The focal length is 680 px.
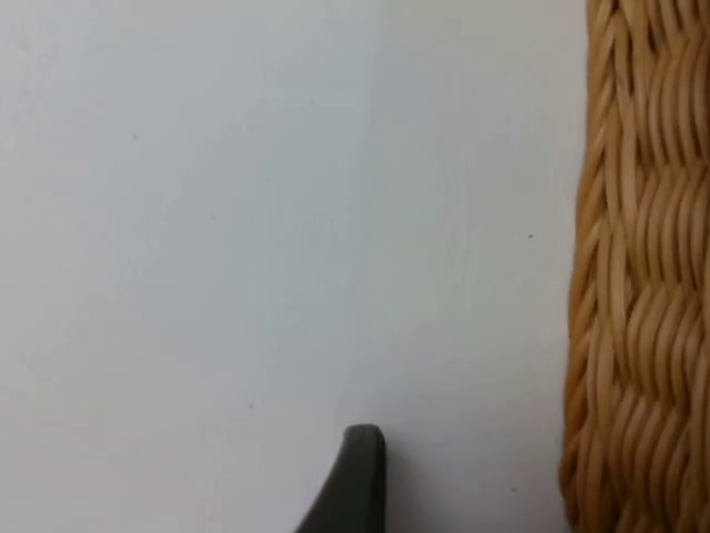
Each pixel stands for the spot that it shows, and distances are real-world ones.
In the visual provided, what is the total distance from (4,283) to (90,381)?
2.3cm

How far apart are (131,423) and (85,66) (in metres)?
0.07

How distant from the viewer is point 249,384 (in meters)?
0.13

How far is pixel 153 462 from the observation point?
127mm

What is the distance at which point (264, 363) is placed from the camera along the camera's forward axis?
0.429 feet

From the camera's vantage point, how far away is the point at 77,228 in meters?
0.13

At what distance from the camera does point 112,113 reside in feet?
0.42

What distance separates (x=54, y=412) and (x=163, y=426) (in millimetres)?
20

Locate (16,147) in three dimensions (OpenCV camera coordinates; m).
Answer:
(-0.061, -0.023, 0.123)

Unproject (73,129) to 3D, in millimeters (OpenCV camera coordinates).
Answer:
(-53, -28, 127)

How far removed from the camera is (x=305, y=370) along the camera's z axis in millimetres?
133

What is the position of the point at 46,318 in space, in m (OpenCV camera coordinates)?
(-0.057, 0.007, 0.125)

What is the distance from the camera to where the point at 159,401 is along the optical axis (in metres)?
0.13

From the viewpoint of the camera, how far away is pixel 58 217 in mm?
126

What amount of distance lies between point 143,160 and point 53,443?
54mm

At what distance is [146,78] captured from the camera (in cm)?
13.1

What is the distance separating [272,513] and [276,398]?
23 mm

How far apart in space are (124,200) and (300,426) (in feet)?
0.18
